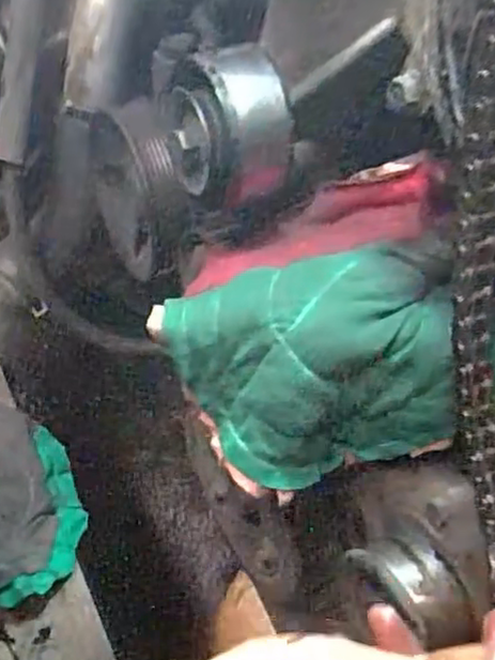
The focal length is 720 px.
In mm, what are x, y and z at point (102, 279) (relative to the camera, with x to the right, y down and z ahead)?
(-138, -45, 685)

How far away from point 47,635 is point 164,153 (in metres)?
0.37

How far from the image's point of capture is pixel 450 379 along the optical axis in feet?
1.10

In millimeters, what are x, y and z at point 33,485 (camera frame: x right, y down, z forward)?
(-177, 127, 566)

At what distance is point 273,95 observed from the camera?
1.230 ft

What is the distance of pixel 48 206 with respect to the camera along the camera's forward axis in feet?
2.16

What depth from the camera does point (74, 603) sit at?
0.52 meters

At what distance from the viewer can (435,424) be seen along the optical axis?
35.1 cm

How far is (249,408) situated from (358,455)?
68mm

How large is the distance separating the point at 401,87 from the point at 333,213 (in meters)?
0.10

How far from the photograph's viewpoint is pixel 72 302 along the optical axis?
2.274 feet

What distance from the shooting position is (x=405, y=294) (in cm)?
34.2

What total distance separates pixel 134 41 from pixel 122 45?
0.01 meters

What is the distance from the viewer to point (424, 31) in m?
0.30

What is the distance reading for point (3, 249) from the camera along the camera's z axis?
670 mm

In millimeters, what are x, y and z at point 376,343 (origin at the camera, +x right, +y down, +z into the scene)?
(56, 8, 334)
